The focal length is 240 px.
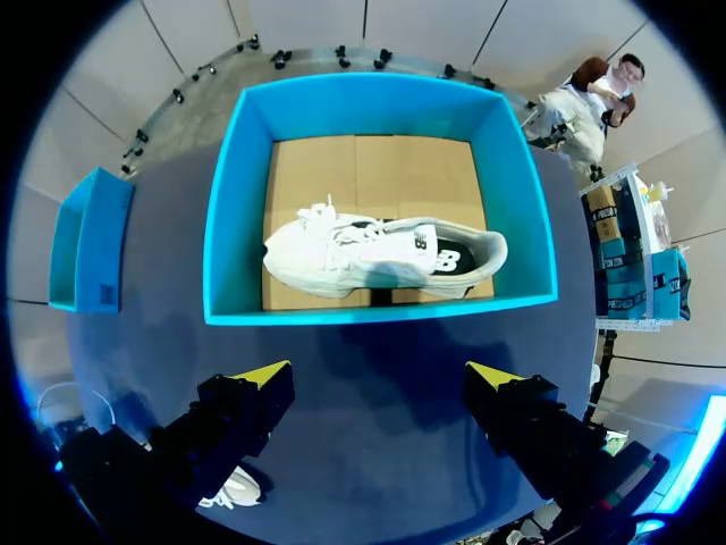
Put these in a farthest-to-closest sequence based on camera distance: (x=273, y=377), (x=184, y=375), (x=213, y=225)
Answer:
(x=184, y=375)
(x=213, y=225)
(x=273, y=377)

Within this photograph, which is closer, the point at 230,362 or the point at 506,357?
the point at 230,362

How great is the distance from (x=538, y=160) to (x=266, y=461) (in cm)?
81.2

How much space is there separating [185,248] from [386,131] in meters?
0.403

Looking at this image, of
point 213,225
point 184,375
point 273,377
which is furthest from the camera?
point 184,375

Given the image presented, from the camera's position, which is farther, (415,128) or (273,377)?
(415,128)

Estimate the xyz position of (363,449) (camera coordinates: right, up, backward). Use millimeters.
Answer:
(-25, -273, -313)

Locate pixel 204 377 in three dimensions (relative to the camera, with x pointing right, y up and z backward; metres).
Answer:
(-0.296, -0.167, -0.300)

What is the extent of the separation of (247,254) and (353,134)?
258 mm

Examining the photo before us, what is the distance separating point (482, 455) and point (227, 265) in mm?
511

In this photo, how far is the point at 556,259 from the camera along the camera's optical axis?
37.5cm

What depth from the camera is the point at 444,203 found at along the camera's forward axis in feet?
1.168

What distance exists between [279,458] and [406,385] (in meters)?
0.260

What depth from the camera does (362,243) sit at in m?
0.243

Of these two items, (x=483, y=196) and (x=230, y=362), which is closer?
(x=230, y=362)

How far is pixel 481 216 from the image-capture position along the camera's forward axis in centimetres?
36.1

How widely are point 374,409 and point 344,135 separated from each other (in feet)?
1.451

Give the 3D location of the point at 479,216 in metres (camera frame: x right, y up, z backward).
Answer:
(0.164, 0.103, -0.360)

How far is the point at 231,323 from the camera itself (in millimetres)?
184

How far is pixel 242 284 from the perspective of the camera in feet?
0.844

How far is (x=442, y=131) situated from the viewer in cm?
34.5

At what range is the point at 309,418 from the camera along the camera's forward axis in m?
0.311

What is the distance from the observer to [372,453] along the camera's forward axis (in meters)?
0.314
